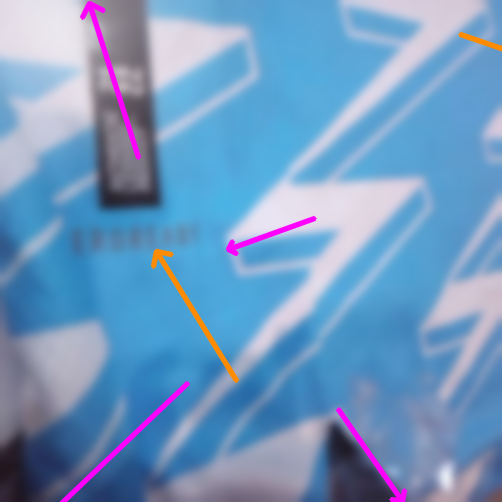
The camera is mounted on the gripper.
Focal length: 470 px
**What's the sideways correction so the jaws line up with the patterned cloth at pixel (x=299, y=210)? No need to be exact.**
31 millimeters to the right

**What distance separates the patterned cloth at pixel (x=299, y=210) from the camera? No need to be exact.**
145 millimeters

